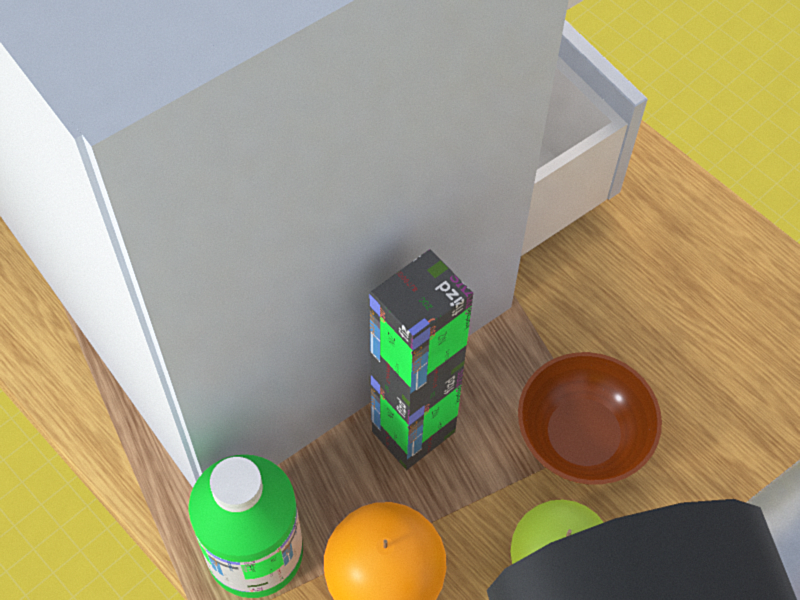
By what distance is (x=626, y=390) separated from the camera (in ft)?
3.013

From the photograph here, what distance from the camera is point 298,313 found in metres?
0.746

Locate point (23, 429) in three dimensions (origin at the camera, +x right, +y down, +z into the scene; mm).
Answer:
(-537, 185, 1826)

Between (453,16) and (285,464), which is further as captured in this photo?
(285,464)

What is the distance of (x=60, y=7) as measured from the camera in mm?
549

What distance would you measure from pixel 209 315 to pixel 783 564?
0.342 meters

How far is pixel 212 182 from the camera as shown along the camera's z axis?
588 mm

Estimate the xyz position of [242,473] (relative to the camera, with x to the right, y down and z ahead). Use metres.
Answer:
(-0.094, 0.103, 0.760)

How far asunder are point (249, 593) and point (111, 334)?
0.650 ft

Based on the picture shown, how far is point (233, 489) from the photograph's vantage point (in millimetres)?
755

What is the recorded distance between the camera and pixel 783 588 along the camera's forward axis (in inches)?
16.71

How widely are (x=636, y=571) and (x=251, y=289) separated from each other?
1.098 ft

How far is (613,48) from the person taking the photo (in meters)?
2.176

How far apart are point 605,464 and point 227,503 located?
11.39 inches

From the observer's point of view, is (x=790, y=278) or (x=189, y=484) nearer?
(x=189, y=484)

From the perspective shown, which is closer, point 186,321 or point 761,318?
point 186,321

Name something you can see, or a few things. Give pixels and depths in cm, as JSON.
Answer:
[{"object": "box", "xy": [418, 356], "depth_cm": 75.2}, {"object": "bowl", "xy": [589, 418], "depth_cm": 92.2}]

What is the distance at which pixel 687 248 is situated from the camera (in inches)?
39.29
